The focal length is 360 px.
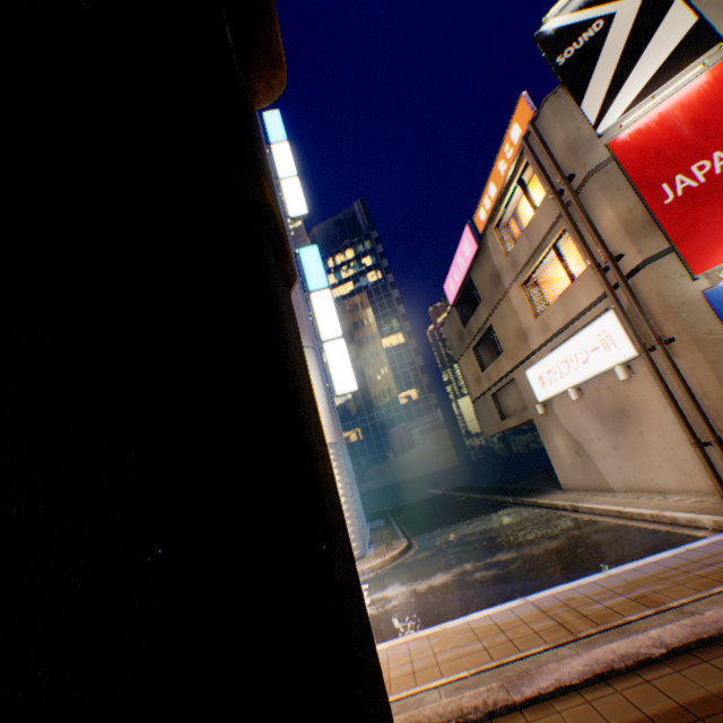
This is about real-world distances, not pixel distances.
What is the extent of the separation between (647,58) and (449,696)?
14038 mm

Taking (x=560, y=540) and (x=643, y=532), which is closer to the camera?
(x=643, y=532)

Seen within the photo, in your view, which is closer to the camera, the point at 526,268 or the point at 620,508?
the point at 620,508

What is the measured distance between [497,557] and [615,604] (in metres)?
4.88

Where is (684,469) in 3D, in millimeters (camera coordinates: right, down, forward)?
(8573, 2868, 9609)

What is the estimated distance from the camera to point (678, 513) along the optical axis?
27.0 ft

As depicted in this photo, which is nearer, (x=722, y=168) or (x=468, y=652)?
(x=468, y=652)

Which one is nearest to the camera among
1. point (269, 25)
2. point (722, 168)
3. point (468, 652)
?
point (269, 25)

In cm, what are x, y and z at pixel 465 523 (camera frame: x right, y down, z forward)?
(457, 709, 1581)

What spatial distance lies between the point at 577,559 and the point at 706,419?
14.6ft

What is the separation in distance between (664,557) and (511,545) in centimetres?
479

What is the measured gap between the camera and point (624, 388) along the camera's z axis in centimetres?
1091

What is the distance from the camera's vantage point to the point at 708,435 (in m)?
8.28

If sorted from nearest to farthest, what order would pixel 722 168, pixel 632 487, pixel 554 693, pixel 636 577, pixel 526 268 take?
pixel 554 693
pixel 636 577
pixel 722 168
pixel 632 487
pixel 526 268

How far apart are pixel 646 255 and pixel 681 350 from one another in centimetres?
250

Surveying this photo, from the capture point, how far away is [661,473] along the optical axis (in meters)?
10.4

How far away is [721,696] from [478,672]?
7.68 ft

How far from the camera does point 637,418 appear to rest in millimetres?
10711

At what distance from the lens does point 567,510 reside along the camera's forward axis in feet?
41.5

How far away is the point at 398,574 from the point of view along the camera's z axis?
10875 mm

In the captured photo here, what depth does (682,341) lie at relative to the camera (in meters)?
8.69

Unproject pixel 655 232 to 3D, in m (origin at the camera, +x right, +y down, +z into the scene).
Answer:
(7.35, -3.23, 9.02)

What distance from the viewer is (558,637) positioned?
474cm
